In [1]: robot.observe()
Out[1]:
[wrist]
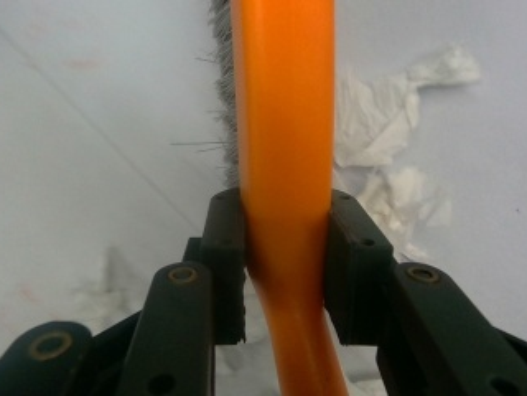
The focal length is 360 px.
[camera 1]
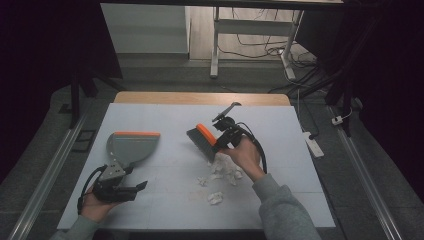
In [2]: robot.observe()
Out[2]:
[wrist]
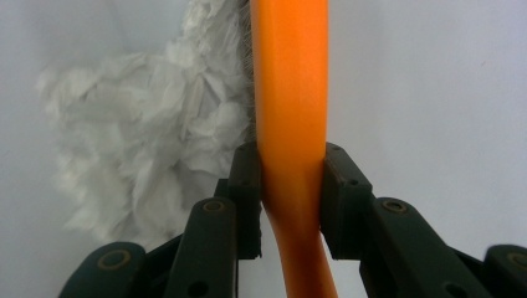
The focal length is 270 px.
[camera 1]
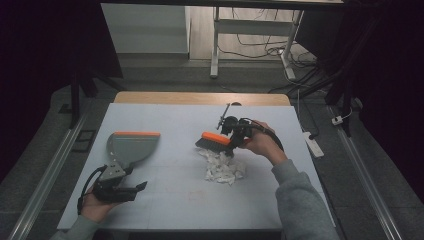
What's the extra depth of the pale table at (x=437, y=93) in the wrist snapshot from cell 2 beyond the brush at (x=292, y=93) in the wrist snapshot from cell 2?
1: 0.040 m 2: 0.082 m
2
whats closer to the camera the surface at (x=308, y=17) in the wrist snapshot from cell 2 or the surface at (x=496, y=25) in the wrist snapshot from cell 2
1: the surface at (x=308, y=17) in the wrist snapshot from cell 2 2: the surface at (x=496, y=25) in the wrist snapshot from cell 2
1
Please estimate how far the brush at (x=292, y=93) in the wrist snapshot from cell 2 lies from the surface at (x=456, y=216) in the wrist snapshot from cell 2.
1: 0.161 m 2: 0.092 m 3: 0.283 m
1
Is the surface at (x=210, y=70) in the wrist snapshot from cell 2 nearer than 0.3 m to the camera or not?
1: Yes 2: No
1
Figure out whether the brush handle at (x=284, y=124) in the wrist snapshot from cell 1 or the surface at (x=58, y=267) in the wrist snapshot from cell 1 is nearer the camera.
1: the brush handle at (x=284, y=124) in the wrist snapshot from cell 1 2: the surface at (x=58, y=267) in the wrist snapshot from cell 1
1
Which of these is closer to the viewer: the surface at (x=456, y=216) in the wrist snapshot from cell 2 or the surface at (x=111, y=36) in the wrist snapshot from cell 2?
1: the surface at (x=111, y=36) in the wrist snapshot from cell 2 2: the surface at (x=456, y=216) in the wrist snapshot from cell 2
1
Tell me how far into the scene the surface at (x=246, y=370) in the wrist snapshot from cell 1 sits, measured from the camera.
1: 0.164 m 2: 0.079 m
1
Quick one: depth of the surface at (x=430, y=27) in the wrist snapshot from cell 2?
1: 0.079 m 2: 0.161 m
2
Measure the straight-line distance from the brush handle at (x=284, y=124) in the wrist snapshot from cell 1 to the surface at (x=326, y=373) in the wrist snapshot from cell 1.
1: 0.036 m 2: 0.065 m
2
